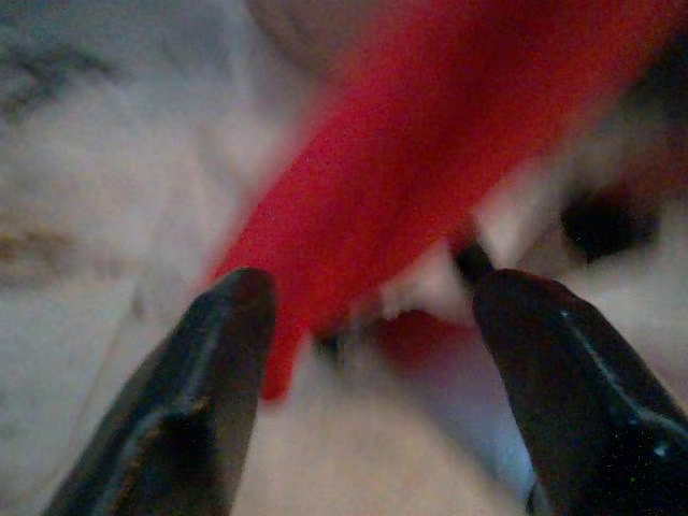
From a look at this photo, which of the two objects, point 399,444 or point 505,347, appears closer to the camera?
point 505,347

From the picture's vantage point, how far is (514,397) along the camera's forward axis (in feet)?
0.279

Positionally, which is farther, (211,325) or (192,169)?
(192,169)

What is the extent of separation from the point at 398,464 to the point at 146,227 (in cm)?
51.5

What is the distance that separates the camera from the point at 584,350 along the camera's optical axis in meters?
0.065

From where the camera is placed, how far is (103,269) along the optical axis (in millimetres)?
636

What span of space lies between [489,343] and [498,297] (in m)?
0.010

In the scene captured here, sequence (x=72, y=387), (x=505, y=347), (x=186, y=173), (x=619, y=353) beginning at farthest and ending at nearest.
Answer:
(x=186, y=173) → (x=72, y=387) → (x=505, y=347) → (x=619, y=353)

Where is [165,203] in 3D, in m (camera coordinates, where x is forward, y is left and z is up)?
(0.671, 0.284, 0.083)

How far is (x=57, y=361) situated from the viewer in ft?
1.959

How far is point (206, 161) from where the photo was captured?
0.695m

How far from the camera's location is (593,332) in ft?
0.220

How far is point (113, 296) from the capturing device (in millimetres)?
629

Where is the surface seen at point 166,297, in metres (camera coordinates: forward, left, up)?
(0.639, 0.268, -0.058)

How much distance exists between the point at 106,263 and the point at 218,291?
0.651 meters

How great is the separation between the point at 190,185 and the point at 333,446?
17.76 inches

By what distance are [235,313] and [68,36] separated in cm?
93.0

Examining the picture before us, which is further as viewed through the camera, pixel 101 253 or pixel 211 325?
pixel 101 253

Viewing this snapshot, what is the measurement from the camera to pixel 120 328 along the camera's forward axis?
619 mm

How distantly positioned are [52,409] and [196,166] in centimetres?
39.9

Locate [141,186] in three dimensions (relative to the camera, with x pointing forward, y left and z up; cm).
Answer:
(67.4, 32.2, 11.1)

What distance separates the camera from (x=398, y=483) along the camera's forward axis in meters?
0.626

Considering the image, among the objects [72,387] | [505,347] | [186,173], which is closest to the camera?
[505,347]
